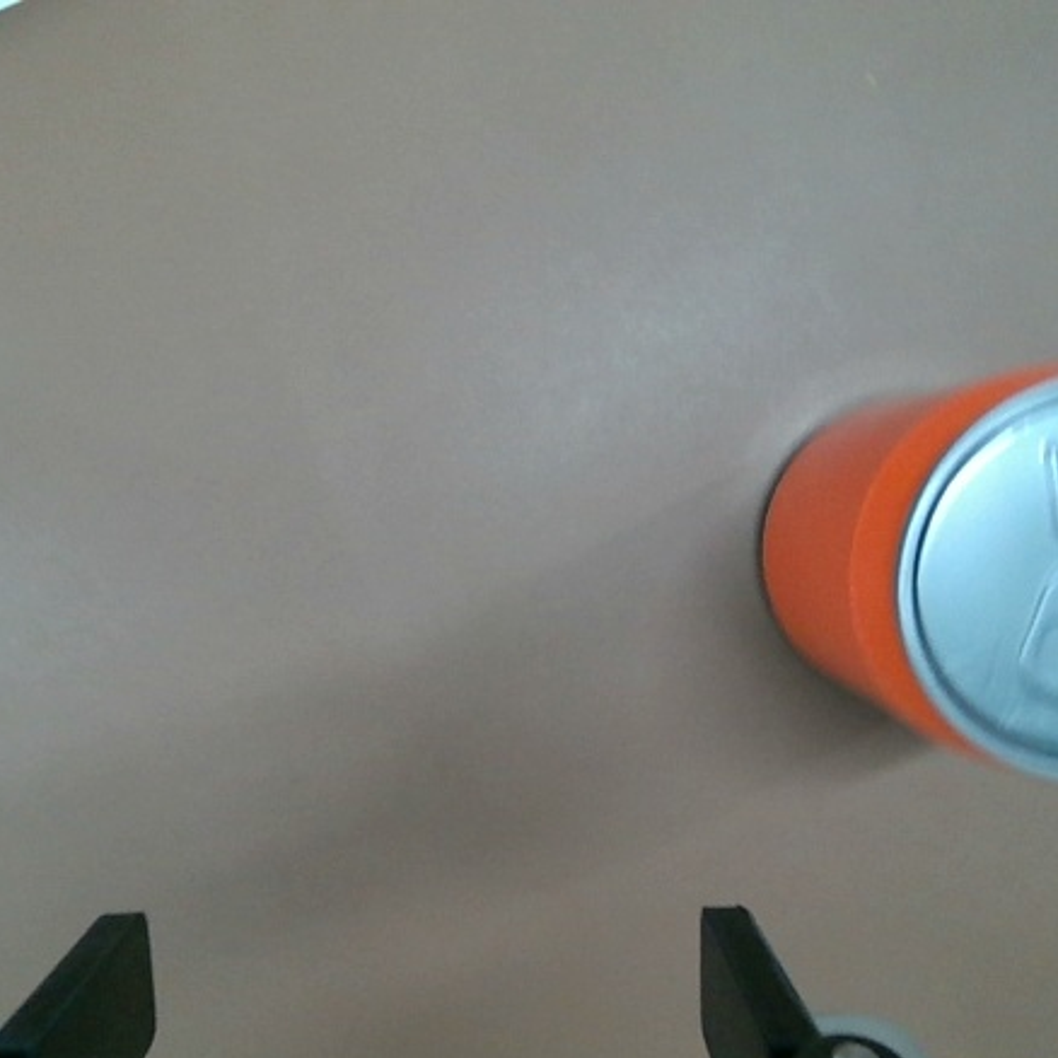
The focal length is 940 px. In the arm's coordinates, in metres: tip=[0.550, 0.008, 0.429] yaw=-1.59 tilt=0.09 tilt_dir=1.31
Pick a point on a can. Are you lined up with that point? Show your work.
Can: pixel (1010, 556)
Spot straight below the gripper: (523, 612)
Error right in the picture ≈ 0.206 m
Error up in the picture ≈ 0.047 m
Picture right, in the arm's axes = (cos(yaw), sin(yaw)) = (cos(-1.59), sin(-1.59)) = (-0.019, -1.000)
Picture up, in the arm's axes = (-sin(yaw), cos(yaw)) = (1.000, -0.019)
Move = error right * picture right + error up * picture up = 0.206 * (-0.019, -1.000) + 0.047 * (1.000, -0.019) = (0.043, -0.207) m
Goal = tip + move = (0.550, 0.008) + (0.043, -0.207) = (0.593, -0.199) m
Distance to move = sqrt(0.043^2 + (-0.207)^2) = 0.211 m
Lined up (within 0.02 m)? 0.211 >= 0.02, so no
